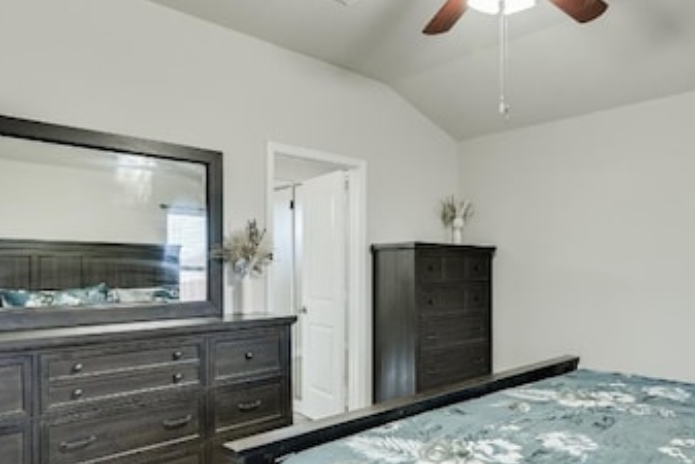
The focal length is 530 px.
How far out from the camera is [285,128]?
3.95 m

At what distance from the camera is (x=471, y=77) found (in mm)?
4113

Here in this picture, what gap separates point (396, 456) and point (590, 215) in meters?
3.15

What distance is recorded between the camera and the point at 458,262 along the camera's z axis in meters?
4.38

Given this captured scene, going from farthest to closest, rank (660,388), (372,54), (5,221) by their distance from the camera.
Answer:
(372,54) → (5,221) → (660,388)

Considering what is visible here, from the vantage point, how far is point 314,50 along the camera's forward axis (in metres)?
3.96

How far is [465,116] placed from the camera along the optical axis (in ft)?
15.2

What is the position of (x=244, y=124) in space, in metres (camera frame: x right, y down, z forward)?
(-0.64, -0.69, 3.76)

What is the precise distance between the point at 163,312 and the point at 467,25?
8.49 ft

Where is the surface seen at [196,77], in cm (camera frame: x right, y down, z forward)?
(-88, -94, 358)

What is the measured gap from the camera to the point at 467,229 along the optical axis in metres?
4.95

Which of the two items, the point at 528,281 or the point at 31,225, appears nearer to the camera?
the point at 31,225

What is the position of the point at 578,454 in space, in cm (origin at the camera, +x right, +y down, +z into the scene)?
(72, 69, 151)

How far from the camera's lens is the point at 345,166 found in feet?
14.2

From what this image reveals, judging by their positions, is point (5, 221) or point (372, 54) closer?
point (5, 221)

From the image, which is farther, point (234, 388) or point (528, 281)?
point (528, 281)

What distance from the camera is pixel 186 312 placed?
3.35 meters

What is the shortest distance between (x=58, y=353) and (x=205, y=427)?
0.80 meters

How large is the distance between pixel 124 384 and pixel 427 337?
2190 millimetres

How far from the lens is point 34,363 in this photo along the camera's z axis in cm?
251

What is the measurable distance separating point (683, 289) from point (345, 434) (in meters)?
2.88

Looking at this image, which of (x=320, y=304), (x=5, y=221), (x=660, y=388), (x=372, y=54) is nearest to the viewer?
(x=660, y=388)

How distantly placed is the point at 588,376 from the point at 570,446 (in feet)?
3.83
